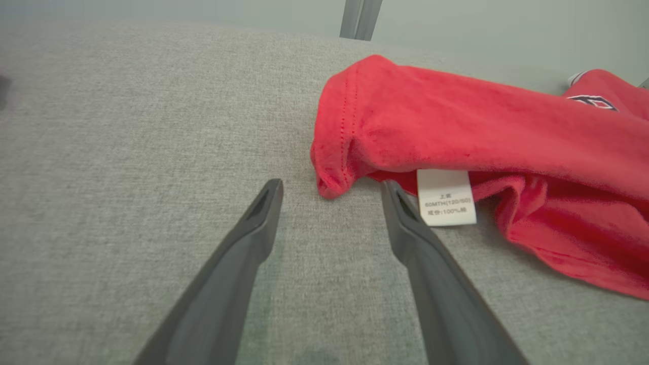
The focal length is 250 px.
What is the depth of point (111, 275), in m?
0.096
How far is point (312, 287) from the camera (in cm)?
10.4
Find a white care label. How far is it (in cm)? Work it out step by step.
Position in the image: (446, 197)
Edge pixels: (418, 198), (472, 195)
Size in pixels = sqrt((472 - 418)^2 + (198 - 195)^2) = 54 px
True size ≈ 2.7 cm
Depth = focal length * true size / size in pixels = 250 * 2.7 / 54 = 12.5 cm
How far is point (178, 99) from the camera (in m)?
0.162
